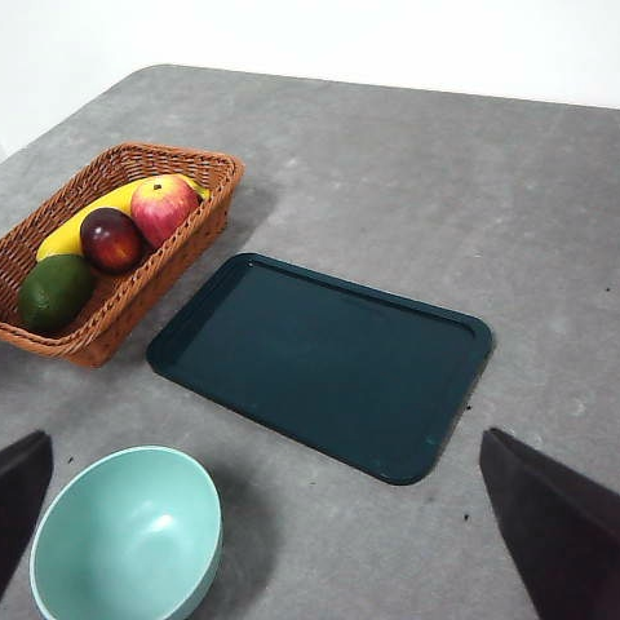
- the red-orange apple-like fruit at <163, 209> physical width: 0.069 meters
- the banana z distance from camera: 0.618 meters
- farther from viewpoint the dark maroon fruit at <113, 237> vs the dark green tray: the dark maroon fruit
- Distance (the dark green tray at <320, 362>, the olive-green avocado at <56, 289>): 0.255 meters
